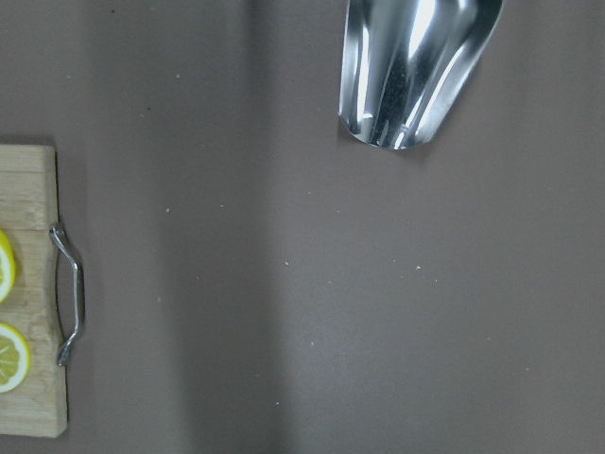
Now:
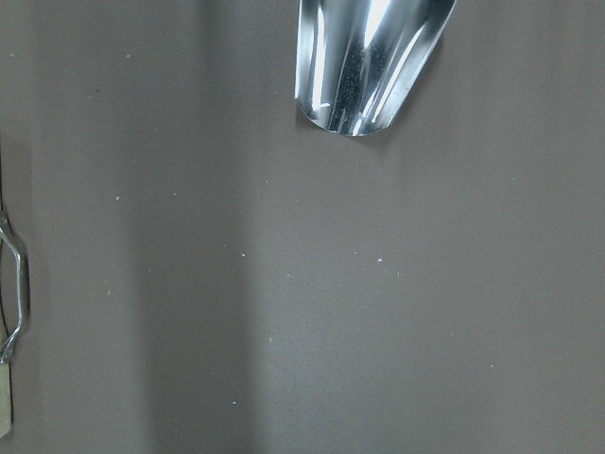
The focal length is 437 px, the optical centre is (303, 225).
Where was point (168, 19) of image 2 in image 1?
[215, 39]
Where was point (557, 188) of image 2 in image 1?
[592, 197]
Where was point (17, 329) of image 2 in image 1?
[74, 334]
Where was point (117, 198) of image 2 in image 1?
[167, 209]
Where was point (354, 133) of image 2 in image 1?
[395, 146]
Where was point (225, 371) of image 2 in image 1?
[269, 373]
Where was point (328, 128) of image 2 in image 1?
[370, 142]
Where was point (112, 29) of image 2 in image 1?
[161, 49]
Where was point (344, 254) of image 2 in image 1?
[384, 262]
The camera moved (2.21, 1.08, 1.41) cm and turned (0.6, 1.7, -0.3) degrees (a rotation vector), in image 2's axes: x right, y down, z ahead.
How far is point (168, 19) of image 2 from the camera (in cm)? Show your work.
Same point in image 1: (215, 39)
Lens distortion: small
With the camera's turn undone = (215, 39) rotated by (-0.6, -1.7, 0.3) degrees = (203, 43)
Shift in x = 203 - 168 = 35 px
Pixels from centre = 203 - 303 = -100 px
Depth = (focal length * move right - pixels from centre * move ahead) / shift = (437 * 2.21 - (-100) * 1.41) / 35 = (965.77 - (-141)) / 35 = 1106.77 / 35 = 31.6 cm
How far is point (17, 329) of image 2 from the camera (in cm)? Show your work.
Same point in image 1: (74, 334)
Lens distortion: small
With the camera's turn undone = (74, 334) rotated by (-0.6, -1.7, 0.3) degrees = (56, 339)
Shift in x = 56 - 17 = 39 px
Pixels from centre = 56 - 303 = -247 px
Depth = (focal length * move right - pixels from centre * move ahead) / shift = (437 * 2.21 - (-247) * 1.41) / 39 = (965.77 - (-348.27)) / 39 = 1314.04 / 39 = 33.7 cm
